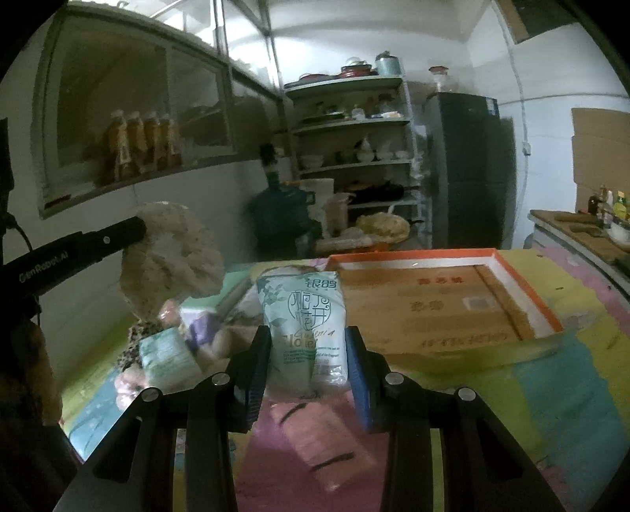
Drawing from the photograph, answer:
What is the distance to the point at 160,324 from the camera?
306 millimetres

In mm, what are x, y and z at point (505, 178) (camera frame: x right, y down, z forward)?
(1616, -753, 1416)

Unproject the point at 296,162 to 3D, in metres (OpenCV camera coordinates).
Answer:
(-0.102, -0.861, 1.823)

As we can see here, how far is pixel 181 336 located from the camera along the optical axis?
0.223 meters

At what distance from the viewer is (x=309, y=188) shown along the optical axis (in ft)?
4.329

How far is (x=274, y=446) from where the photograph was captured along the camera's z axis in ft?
0.531

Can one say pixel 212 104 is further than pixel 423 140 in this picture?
No

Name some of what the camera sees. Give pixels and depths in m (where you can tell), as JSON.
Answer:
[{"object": "orange-rimmed box lid", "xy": [519, 284]}, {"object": "pale green tissue pack", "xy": [303, 315], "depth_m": 0.123}]

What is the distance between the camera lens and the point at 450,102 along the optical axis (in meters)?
1.224

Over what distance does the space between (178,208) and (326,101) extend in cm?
223.3

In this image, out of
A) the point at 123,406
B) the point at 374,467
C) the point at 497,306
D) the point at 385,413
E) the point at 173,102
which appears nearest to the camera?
the point at 385,413

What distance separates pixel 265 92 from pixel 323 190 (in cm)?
109.3

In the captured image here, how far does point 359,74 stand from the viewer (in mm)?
1461

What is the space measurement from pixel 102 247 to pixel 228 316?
15.9 cm

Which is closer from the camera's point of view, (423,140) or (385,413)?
(385,413)

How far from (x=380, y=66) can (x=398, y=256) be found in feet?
6.435

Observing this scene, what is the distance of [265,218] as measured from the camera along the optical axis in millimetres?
1042

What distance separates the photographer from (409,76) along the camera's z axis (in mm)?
1583
